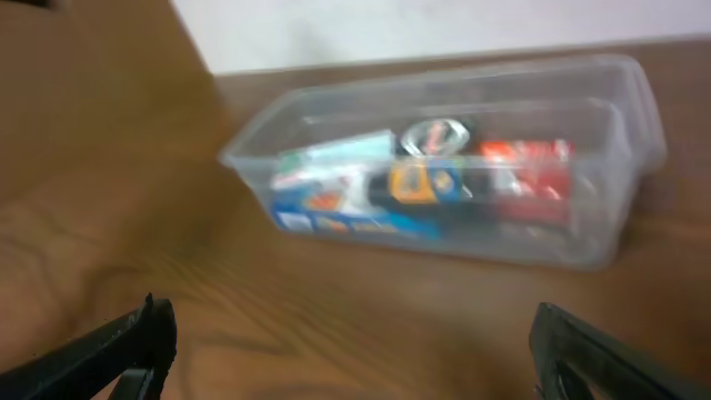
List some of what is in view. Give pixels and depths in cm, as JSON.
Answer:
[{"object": "container", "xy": [446, 167], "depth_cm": 22.9}]

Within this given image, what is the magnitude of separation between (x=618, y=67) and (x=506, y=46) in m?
0.341

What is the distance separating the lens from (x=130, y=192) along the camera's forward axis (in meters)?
0.559

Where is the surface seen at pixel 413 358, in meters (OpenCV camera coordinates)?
(0.040, 0.103, 0.231)

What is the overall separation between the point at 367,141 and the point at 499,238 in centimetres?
15.0

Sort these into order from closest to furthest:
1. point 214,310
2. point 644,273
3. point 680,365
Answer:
point 680,365 < point 644,273 < point 214,310

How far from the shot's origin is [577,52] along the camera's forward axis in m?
0.479

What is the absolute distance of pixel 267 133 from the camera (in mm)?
361

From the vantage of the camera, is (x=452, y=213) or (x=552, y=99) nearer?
(x=452, y=213)

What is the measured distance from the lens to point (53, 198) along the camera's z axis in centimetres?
64.2

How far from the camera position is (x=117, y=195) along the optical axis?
0.566 metres

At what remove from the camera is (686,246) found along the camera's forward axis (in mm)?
234

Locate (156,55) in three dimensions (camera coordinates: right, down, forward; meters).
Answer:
(-0.498, -0.364, 0.908)

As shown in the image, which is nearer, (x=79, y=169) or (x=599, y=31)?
(x=599, y=31)

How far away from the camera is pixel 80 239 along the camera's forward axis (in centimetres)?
49.1

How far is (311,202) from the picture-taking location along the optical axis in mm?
315

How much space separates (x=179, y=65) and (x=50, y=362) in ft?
3.464

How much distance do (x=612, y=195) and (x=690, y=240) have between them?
0.101 m
